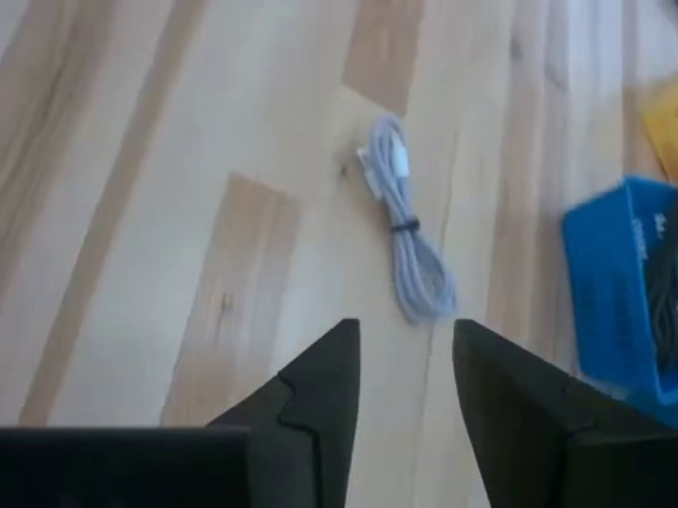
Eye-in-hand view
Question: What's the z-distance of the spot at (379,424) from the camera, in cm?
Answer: Approx. 23.0 centimeters

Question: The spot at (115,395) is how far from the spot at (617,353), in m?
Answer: Approx. 0.306 meters

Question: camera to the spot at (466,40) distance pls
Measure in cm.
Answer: Approx. 31.8 centimeters

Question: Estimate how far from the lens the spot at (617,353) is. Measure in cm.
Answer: Approx. 30.4 centimeters

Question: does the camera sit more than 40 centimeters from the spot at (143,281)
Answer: No

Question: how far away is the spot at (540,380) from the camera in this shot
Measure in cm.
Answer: Approx. 7.1 centimeters

